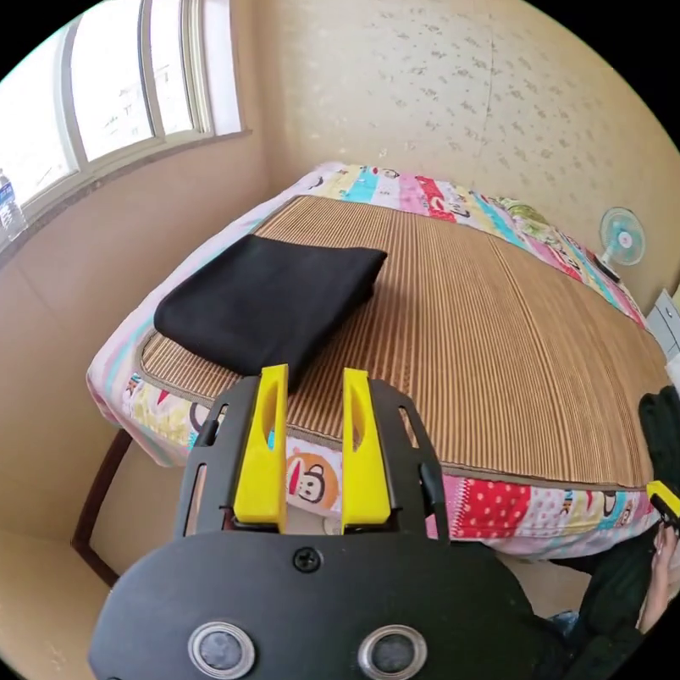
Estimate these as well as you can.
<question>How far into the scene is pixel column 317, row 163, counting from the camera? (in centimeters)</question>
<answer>roughly 138.0 centimeters</answer>
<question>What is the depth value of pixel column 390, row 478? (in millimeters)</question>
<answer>roughly 67 millimeters</answer>
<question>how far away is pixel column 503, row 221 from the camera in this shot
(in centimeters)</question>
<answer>roughly 100.6 centimeters</answer>
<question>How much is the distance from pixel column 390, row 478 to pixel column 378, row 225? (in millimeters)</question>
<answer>roughly 784 millimeters</answer>
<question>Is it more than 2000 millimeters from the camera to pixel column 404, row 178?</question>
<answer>no</answer>
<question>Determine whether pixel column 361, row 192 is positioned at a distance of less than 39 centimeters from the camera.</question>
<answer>no</answer>
